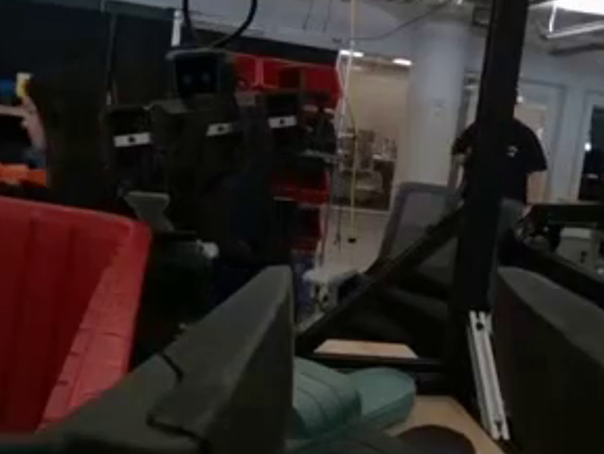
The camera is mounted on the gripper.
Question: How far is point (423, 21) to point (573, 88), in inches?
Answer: 55.7 inches

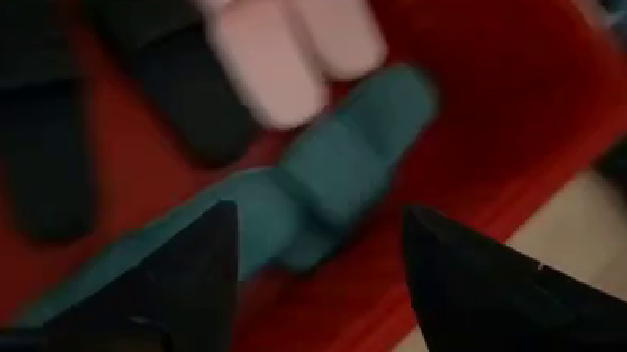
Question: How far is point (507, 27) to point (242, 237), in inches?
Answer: 12.1 inches

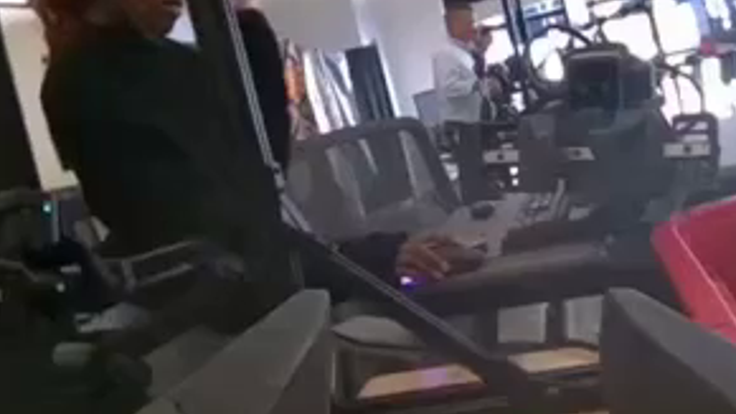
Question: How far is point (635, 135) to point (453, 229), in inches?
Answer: 28.5 inches

